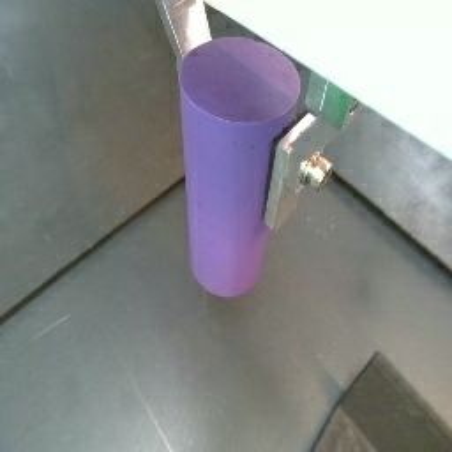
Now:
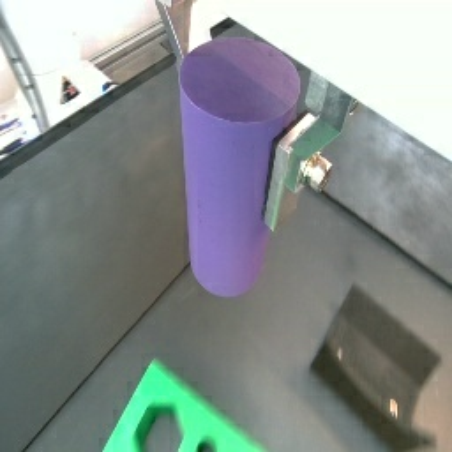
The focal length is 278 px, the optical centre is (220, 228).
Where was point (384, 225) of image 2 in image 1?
[433, 236]
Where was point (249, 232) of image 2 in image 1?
moved
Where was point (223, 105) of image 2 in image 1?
moved
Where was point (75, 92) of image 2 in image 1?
out of view
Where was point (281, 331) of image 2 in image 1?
[220, 428]
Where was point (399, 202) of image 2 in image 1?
out of view
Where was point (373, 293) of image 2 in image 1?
[410, 367]
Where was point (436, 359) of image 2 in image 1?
out of view
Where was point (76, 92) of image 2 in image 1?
out of view
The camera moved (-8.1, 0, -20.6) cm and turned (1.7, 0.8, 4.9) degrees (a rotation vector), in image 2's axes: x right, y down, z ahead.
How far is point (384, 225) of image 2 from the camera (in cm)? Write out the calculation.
In image 1: (433, 236)
Lens distortion: small
With the camera's turn undone = (433, 236) rotated by (-1.7, -0.8, -4.9) degrees = (427, 226)
Parallax in x = 427 - 384 = 43 px
Pixels from centre = 427 - 220 = 207 px
Depth = (focal length × move right - pixels from centre × move ahead) / parallax = (278 × (-8.1) - 207 × (-20.6)) / 43 = (-2251.8 - (-4264.2)) / 43 = 2012.4 / 43 = 46.8 cm
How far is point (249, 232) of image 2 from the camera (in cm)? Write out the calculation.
In image 1: it moved, so can't triangulate
Depth by eye ≈ 15.3 cm
